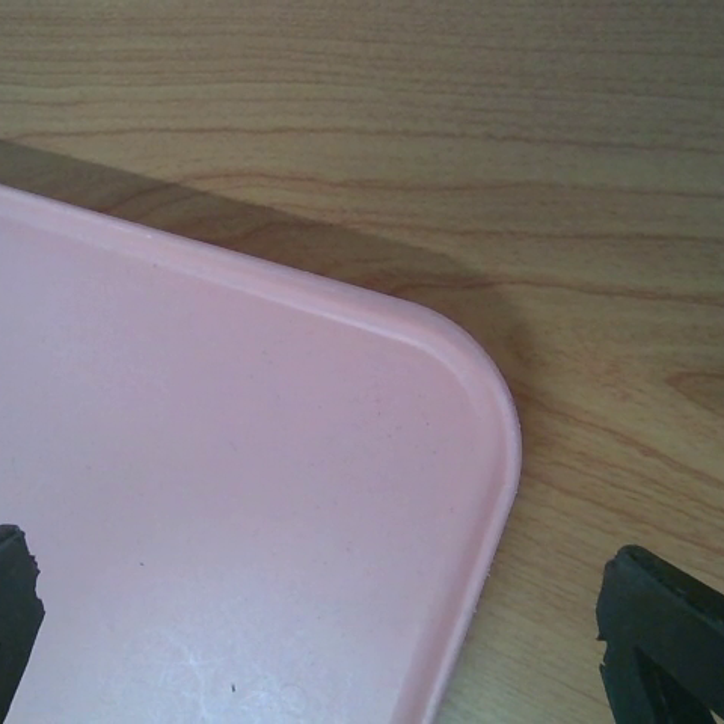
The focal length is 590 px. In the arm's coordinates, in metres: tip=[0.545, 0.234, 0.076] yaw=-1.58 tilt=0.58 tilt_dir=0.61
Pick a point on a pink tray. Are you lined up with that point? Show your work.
Pink tray: pixel (252, 460)
Spot straight below the gripper: (405, 499)
Offset right in the image ≈ -0.043 m
Offset up in the image ≈ 0.008 m
Image right, in the arm's axes = (cos(yaw), sin(yaw)) = (cos(-1.58), sin(-1.58)) = (-0.009, -1.000)
Image up, in the arm's axes = (-sin(yaw), cos(yaw)) = (1.000, -0.009)
Move = offset right × image right + offset up × image up = -0.043 × (-0.009, -1.000) + 0.008 × (1.000, -0.009) = (0.008, 0.043) m
Target = tip + move = (0.545, 0.234) + (0.008, 0.043) = (0.553, 0.277) m
Distance to move = √(0.008² + 0.043²) = 0.044 m
Lined up (within 0.02 m)? 0.044 ≥ 0.02, so no
